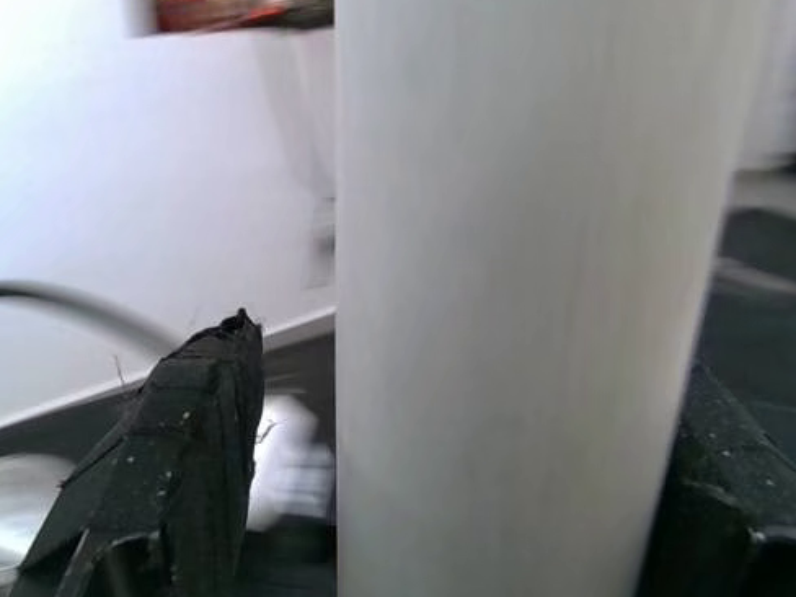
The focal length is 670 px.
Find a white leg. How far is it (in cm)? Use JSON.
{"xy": [532, 276], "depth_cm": 5.4}
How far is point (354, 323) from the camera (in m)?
0.07
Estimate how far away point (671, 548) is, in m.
0.07
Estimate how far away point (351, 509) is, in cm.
7.2
